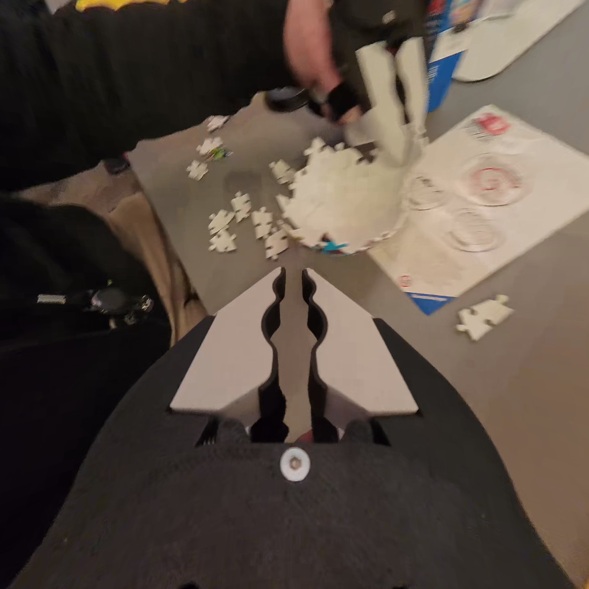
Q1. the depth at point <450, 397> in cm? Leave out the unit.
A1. 6.7

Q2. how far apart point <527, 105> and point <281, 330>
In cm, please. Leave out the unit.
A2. 35.5

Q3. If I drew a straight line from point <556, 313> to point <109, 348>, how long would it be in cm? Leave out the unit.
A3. 39.1

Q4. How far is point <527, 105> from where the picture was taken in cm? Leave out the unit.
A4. 26.4

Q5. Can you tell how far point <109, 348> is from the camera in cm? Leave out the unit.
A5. 23.5

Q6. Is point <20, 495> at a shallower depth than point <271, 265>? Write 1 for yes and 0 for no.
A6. 1

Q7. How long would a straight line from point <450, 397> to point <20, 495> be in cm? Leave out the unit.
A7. 27.7

